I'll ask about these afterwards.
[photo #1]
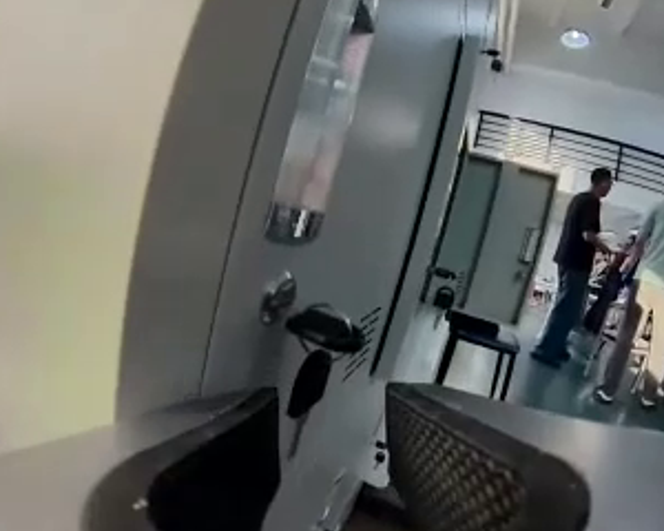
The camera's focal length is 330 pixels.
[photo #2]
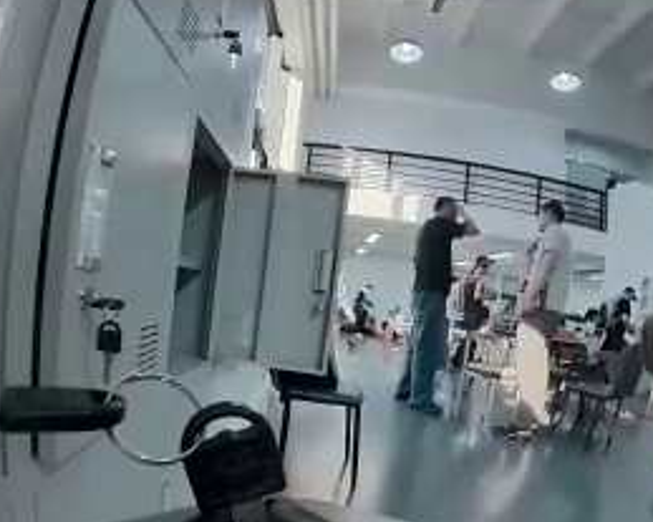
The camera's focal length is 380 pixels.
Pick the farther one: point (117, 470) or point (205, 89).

point (205, 89)

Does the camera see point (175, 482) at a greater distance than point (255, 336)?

no

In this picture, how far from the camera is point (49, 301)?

24.6 centimeters

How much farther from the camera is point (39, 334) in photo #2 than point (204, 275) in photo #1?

15.5 centimeters

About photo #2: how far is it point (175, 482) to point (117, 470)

25.4 centimeters

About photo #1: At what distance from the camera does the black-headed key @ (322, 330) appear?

13.1 centimeters

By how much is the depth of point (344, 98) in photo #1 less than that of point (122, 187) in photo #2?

21.7 centimeters

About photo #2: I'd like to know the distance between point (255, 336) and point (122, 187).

50.3 centimeters

